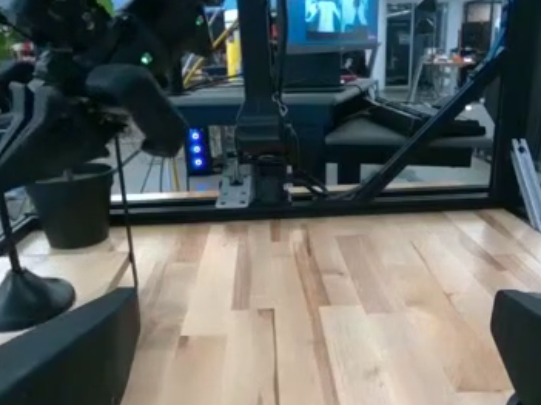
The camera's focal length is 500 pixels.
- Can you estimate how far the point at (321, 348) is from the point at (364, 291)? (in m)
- 0.106 m.
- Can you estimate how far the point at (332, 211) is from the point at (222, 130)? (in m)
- 0.361 m.
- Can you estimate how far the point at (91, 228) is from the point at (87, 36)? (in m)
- 0.374 m.
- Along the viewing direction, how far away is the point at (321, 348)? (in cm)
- 39.9 cm.
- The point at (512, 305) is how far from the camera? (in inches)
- 3.9 in.
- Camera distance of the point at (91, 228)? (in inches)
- 25.4 in.
